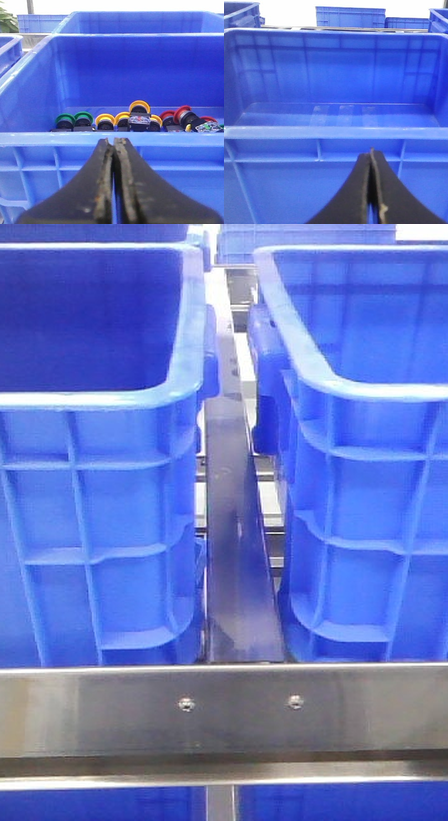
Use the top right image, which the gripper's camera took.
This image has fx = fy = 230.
Going 3cm along the direction the fingers point: short of the empty blue box at (x=312, y=133) still? Reply YES or NO.
YES
How much lateral travel brings the tool tip in line with the empty blue box at (x=312, y=133) (centimetres)? A rough figure will do. Just the number. Count right as positive.
-4
